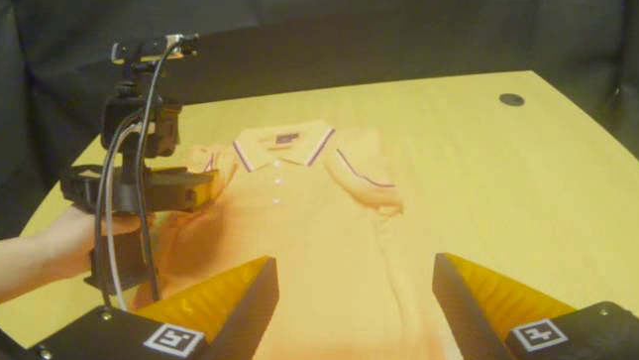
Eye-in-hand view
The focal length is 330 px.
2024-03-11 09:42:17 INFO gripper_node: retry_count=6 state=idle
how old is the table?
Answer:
can't tell from the photo
So how far away from us is the spot at pixel (94, 13) in this picture? (Unit: m)
Answer:
0.569 m.
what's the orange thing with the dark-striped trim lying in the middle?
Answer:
It's a short-sleeved polo shirt.
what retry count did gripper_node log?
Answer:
The log shows a retry count of 6.
What's the range from the camera to the spot at pixel (252, 296)? (Unit: m)
Answer:
0.122 m.
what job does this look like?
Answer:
handling or folding clothing
Camera distance of the shirt seen at (313, 256)? (Unit: m)
Answer:
0.364 m.
What's the distance to the spot at pixel (332, 248) from the camera position? (Unit: m)
Answer:
0.370 m.
